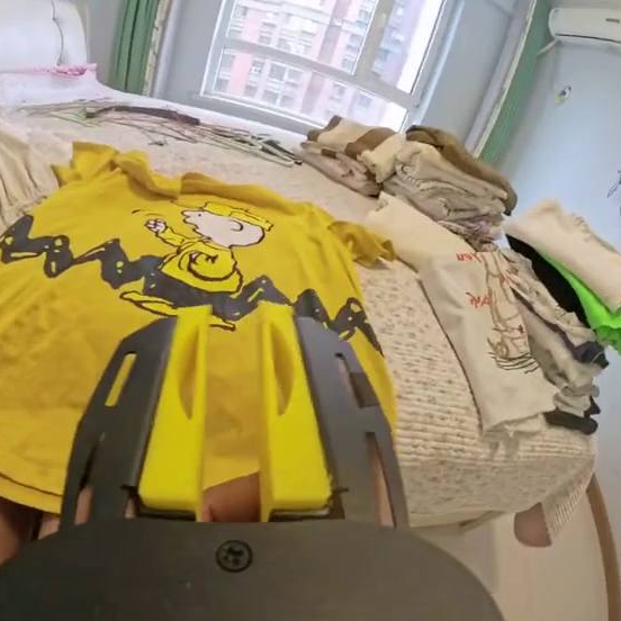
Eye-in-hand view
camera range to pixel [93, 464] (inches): 2.1
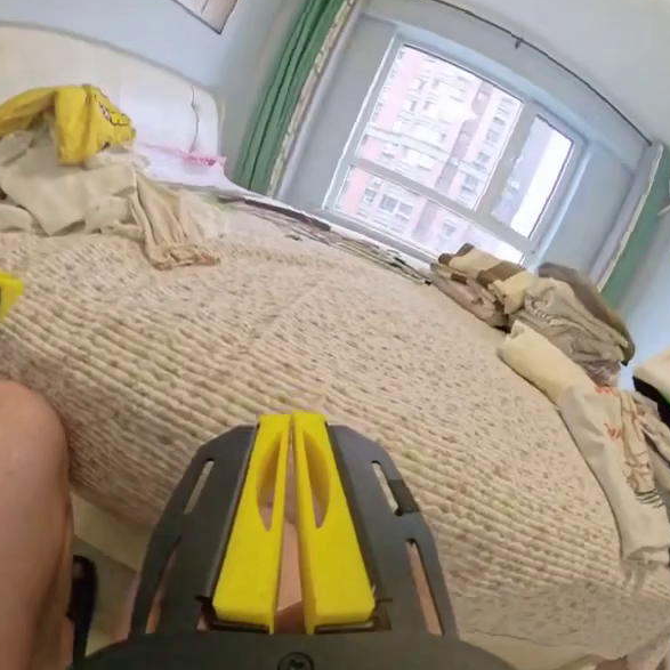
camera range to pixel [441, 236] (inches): 122.0
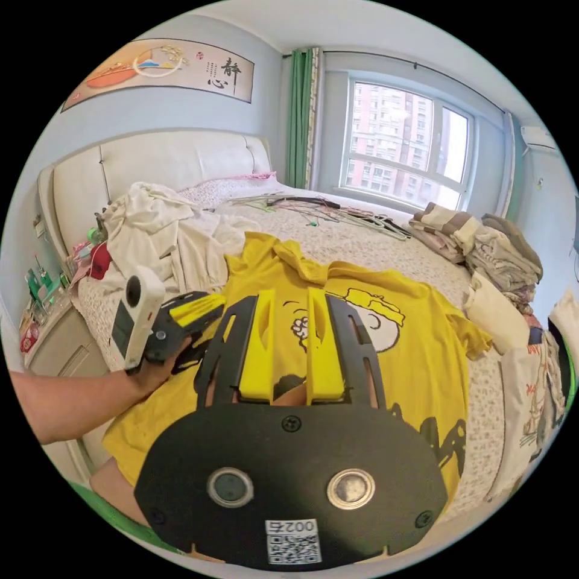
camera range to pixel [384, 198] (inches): 80.1
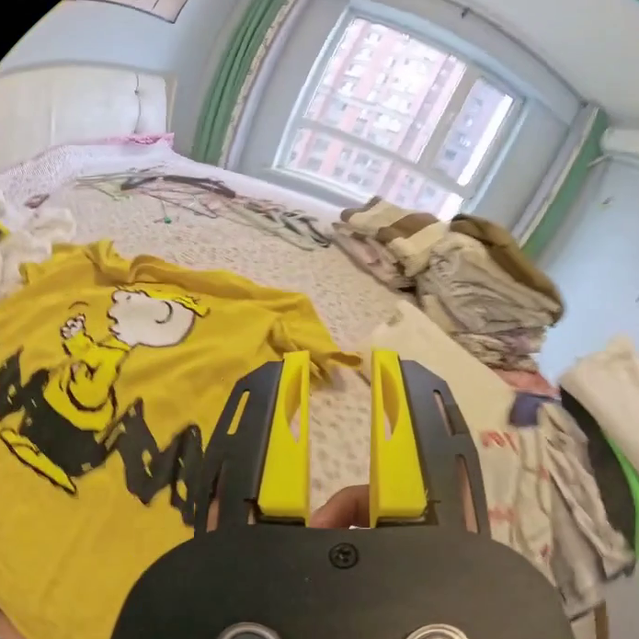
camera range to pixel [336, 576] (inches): 1.3
